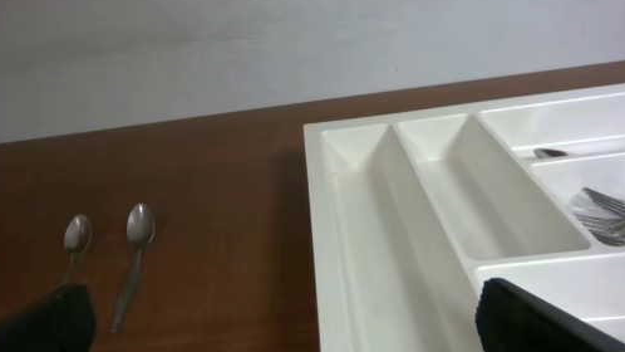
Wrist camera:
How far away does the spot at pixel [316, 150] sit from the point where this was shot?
About 40 centimetres.
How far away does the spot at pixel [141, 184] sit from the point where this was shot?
About 48 centimetres.
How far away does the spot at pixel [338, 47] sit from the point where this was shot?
About 59 centimetres.
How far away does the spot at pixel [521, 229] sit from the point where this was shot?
About 34 centimetres.
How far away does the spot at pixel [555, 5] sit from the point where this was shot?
About 57 centimetres.
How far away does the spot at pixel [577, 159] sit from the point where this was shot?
About 34 centimetres.
